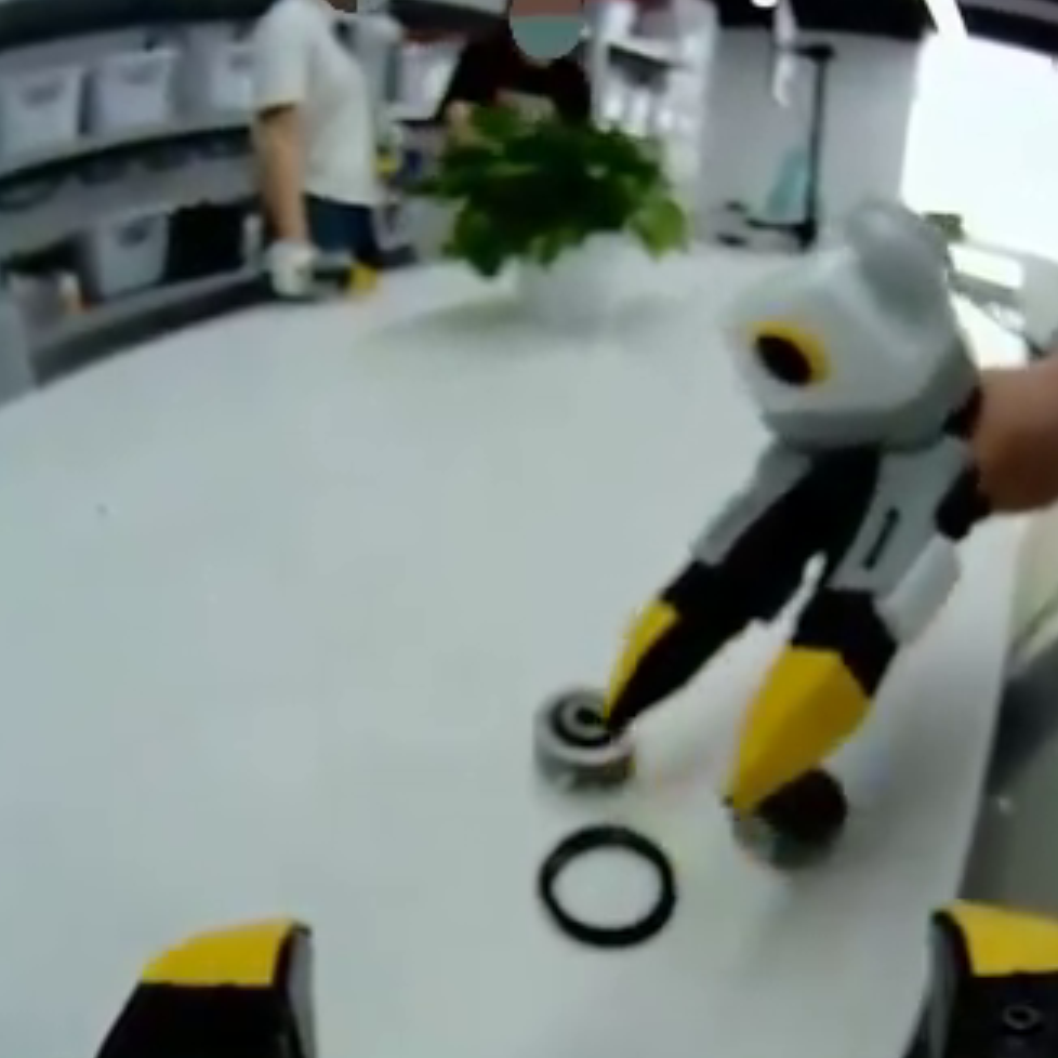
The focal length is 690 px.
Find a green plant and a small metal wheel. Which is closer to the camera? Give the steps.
Green plant: at (543, 183), depth: about 71.4 cm
Small metal wheel: at (572, 748), depth: about 25.6 cm
Depths: 25.6 < 71.4
Closer: small metal wheel
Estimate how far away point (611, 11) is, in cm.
252.5
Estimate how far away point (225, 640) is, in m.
0.319
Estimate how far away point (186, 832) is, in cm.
22.5
